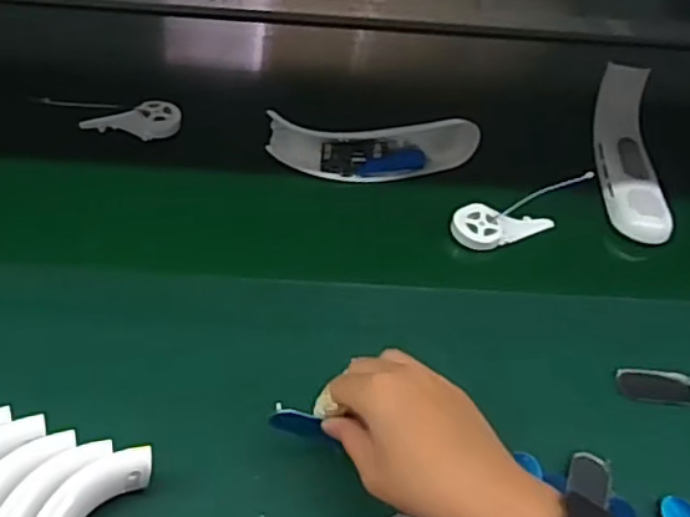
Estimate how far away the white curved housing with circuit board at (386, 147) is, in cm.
66.4
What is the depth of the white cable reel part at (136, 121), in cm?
68.2
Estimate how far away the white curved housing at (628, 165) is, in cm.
67.3
